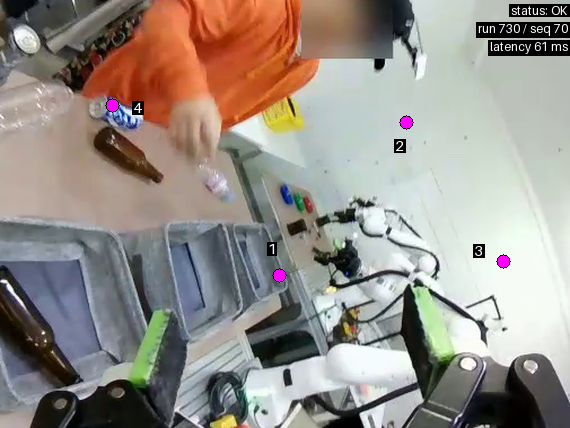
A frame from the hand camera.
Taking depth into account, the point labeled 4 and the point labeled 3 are 3.70 m apart.
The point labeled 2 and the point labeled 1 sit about 2.94 m from each other.
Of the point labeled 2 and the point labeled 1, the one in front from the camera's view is the point labeled 1.
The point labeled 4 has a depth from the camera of 0.79 m.
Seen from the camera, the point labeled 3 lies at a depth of 3.49 m.
